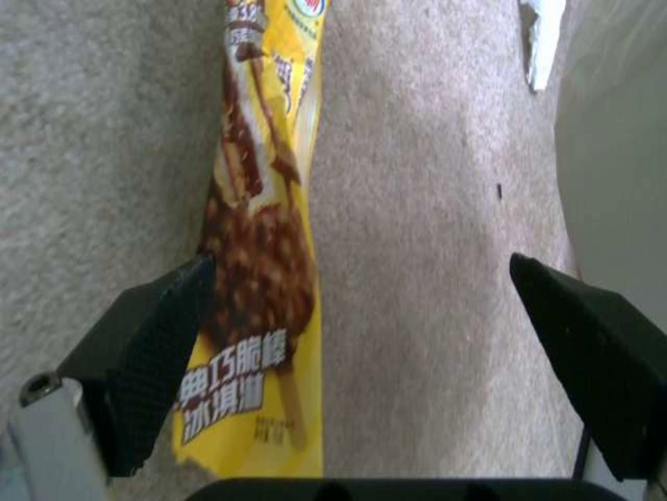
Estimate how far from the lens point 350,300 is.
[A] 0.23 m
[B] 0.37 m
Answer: A
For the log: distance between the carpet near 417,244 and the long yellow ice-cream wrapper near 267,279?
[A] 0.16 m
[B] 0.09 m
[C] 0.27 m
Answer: A
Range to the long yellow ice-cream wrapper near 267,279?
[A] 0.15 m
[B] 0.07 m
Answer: A
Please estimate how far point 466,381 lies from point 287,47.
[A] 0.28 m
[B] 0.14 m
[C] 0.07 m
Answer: A
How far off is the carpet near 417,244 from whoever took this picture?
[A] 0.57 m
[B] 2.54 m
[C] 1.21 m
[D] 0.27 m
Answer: D
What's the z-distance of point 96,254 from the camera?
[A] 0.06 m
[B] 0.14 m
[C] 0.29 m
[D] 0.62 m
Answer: B
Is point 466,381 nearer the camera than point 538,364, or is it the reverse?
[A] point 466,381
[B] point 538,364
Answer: A
